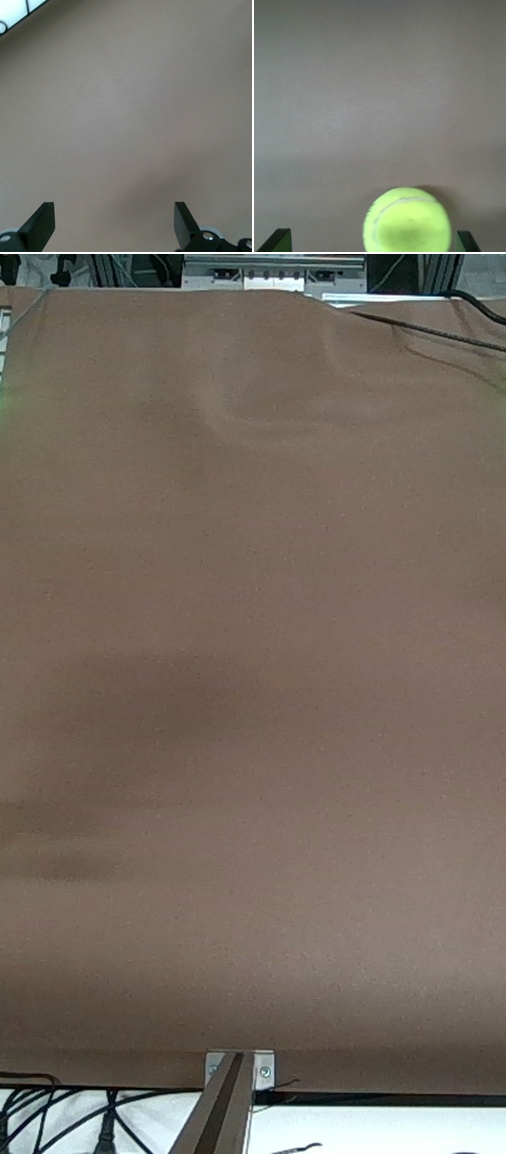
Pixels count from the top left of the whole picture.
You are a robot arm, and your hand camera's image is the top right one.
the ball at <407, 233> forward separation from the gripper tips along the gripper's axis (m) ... 0.040
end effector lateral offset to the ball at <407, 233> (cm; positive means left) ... -2.1
